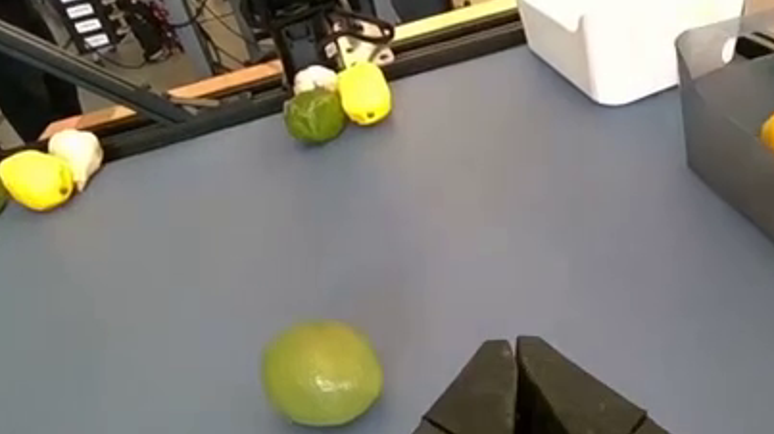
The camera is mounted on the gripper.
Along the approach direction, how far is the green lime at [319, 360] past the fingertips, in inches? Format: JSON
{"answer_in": 6}

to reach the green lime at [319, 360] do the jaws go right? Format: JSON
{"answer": false}

